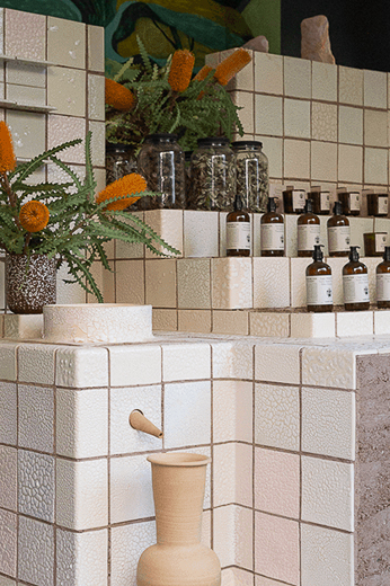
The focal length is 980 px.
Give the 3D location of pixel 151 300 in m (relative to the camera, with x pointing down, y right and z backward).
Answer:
(0.02, -0.13, -2.87)

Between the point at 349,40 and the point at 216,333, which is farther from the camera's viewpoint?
the point at 349,40

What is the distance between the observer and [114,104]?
3.19 m

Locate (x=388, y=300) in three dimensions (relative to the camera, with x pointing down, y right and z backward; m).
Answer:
(0.02, 0.51, -2.64)

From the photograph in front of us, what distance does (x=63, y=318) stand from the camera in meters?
2.12

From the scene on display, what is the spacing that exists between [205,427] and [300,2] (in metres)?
2.59

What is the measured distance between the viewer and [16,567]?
2041 millimetres

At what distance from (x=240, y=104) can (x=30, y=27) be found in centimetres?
101

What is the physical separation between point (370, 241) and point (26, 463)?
1504 millimetres

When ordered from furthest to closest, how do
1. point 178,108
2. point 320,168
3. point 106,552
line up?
point 320,168 > point 178,108 > point 106,552

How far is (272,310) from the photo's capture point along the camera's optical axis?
2555 mm

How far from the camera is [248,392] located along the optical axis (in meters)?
2.11

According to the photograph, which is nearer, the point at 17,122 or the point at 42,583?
the point at 42,583

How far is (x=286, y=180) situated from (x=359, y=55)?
954mm

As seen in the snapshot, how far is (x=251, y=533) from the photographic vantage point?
209 cm

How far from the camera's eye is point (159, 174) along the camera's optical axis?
2963mm

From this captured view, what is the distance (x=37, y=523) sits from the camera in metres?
1.98

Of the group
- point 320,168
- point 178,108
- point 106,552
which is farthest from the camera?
point 320,168

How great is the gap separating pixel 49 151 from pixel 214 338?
0.64m

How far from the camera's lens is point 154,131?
3215mm

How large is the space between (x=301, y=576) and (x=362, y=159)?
236 centimetres

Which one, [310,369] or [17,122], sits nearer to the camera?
[310,369]

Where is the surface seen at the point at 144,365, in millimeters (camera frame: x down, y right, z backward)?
(148, -102, -1984)
